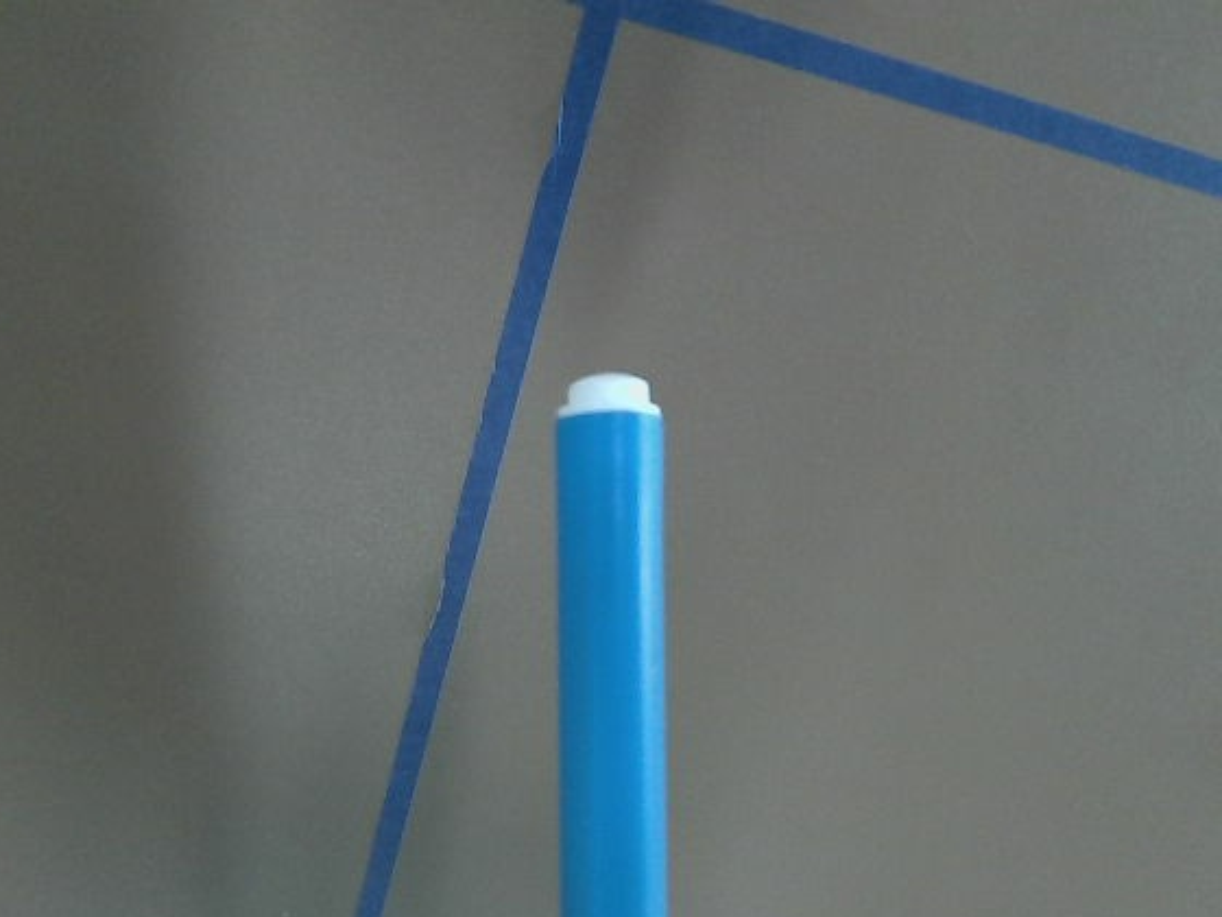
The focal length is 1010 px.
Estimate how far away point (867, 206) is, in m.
0.303
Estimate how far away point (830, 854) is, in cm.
40.5
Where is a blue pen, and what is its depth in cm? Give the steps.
Location: (607, 420)
Edge pixels: (561, 711), (662, 710)
Size in pixels = √((662 - 561)² + (711 - 710)²) = 101 px
Actual size ≈ 1.3 cm
Distance from the camera = focal length × actual size / size in pixels = 1010 × 1.3 / 101 = 13.0 cm
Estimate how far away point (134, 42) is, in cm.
26.8
